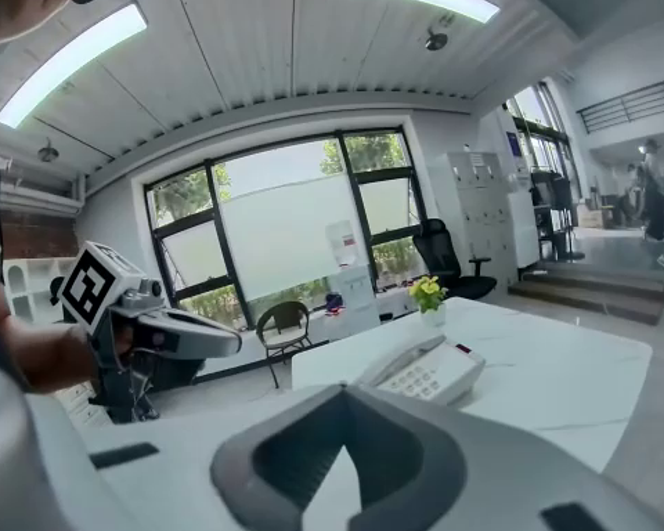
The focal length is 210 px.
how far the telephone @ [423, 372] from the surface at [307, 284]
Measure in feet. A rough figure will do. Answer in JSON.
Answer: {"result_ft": 8}
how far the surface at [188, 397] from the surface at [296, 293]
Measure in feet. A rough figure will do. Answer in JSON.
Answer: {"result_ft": 6}
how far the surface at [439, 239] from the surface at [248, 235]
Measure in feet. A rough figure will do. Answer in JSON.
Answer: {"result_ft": 7}
